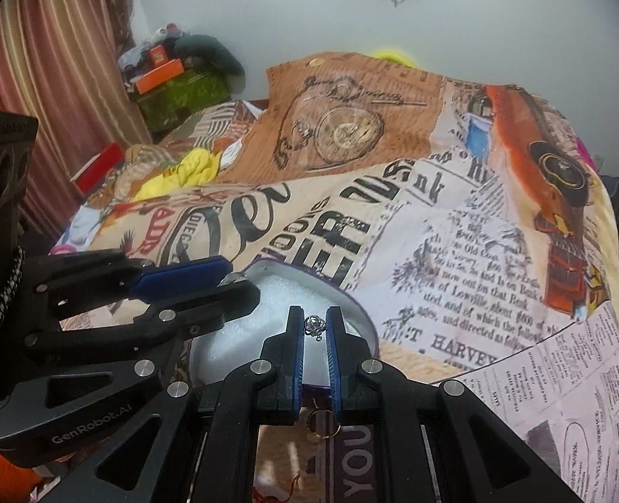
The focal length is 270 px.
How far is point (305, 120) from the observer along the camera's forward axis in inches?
17.98

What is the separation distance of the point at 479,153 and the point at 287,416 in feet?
1.452

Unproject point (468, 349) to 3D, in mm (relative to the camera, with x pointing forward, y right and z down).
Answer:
(137, 100, 62)

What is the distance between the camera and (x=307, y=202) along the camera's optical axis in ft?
0.873

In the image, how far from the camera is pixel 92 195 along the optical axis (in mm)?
707

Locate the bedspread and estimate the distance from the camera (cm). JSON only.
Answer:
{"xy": [447, 245], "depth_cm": 18.7}

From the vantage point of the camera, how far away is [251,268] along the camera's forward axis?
0.549 ft

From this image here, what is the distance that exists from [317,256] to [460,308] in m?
0.112

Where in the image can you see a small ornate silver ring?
(314,326)

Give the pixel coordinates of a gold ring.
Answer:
[324, 424]

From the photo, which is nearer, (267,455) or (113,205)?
(267,455)

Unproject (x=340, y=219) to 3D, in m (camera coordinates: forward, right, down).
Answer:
(0.212, 0.025, -0.026)

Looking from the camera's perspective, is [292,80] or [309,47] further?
[309,47]

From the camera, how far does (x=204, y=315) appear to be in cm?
10.1

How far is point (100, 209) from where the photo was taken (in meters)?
0.633

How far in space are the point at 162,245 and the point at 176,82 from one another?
4.561 ft

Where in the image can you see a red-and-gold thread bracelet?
(284, 499)

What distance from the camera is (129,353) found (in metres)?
0.073

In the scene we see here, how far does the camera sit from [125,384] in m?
0.057

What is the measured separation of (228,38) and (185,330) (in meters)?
1.750

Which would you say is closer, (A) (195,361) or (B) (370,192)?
(A) (195,361)
